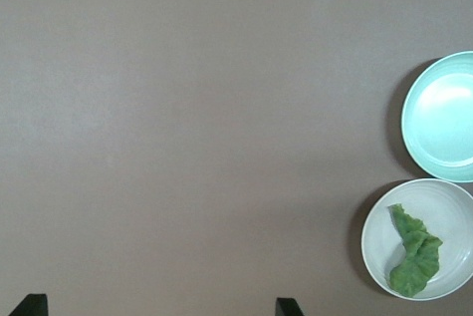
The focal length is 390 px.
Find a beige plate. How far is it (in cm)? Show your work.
Position in the image: (462, 225)
Opposite edges: (424, 179), (424, 300)
Size in the image = 300 - 179 = 121 px
True size ≈ 19.7 cm
Depth = focal length × true size / size in the image = 390 × 19.7 / 121 = 63.5 cm
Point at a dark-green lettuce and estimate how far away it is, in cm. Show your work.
Position in the image: (414, 251)
Opposite edges: (415, 218), (415, 293)
Size in the image = 293 - 218 = 75 px
True size ≈ 12.1 cm
Depth = focal length × true size / size in the image = 390 × 12.1 / 75 = 62.9 cm
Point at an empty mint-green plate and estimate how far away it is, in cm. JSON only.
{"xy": [456, 117], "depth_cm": 59.7}
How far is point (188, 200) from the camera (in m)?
0.623
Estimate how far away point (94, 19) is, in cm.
59.1
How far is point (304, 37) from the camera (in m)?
0.592
